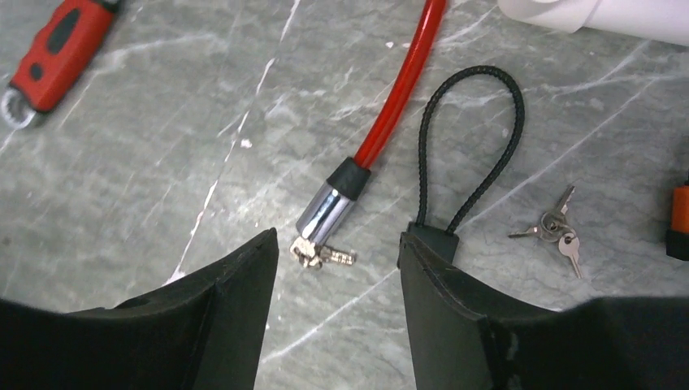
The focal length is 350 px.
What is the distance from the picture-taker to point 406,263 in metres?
0.124

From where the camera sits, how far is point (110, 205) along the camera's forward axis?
0.288 meters

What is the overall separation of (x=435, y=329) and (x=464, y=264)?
170 mm

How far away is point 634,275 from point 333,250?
0.647 ft

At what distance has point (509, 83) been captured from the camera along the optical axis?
0.216 meters

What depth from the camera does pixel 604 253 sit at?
225 millimetres

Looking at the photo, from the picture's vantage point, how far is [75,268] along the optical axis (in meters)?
0.306

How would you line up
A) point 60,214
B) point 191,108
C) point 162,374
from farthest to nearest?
point 60,214 → point 191,108 → point 162,374

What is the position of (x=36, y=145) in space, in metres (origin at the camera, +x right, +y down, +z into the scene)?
(-0.264, -0.040, 0.293)

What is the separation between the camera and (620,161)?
0.215m

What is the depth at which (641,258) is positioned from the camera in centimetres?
22.1

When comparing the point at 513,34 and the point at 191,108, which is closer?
the point at 513,34

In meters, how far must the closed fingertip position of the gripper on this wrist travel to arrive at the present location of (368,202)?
0.101

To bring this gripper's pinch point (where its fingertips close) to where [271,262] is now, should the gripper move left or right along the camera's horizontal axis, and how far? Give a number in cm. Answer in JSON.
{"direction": "left", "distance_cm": 2.5}

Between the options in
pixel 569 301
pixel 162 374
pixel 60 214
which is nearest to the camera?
pixel 162 374

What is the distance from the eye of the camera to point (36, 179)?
29.8cm

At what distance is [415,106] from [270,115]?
0.102 meters

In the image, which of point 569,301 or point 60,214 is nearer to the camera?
point 569,301

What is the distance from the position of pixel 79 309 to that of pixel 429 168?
32.8cm

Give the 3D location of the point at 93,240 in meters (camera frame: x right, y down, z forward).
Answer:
(-0.219, 0.040, 0.297)

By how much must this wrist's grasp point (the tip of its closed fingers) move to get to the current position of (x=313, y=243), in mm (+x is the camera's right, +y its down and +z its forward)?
(-21, 17, 101)

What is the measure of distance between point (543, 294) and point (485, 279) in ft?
0.126

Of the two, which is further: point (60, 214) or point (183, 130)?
point (60, 214)

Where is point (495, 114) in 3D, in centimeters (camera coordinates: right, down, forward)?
(9.2, -5.1, 22.4)

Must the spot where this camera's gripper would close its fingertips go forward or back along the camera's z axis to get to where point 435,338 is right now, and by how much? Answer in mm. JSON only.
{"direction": "back", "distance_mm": 67}

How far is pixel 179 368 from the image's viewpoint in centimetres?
6.5

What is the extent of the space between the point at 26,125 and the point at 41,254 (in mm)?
114
